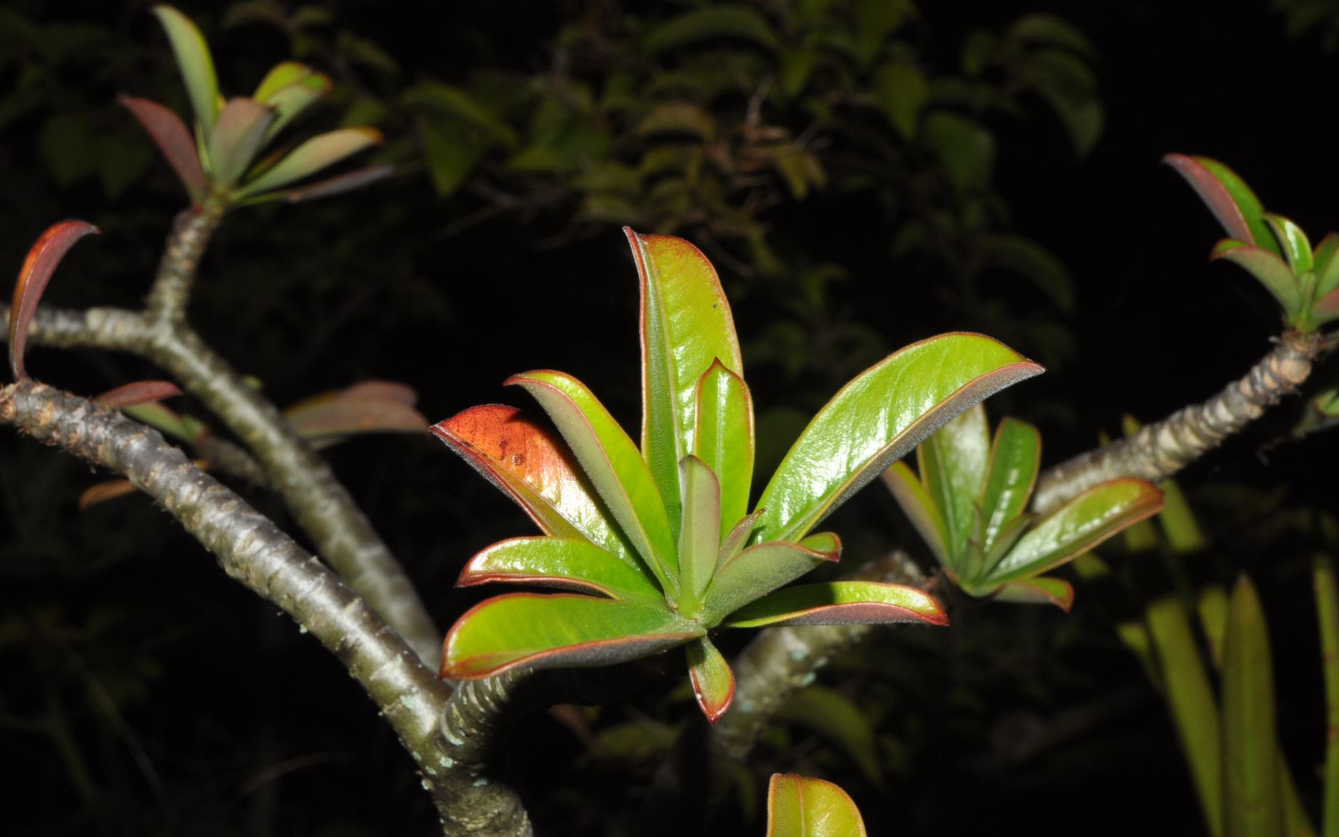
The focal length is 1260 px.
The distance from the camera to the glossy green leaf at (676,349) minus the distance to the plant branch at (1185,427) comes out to -107 mm.
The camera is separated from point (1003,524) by 483 mm.
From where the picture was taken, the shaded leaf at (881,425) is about 359 mm away.
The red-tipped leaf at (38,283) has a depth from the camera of 430 mm.
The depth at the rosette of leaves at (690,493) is 335 mm.
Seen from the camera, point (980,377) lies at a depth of 346 mm.
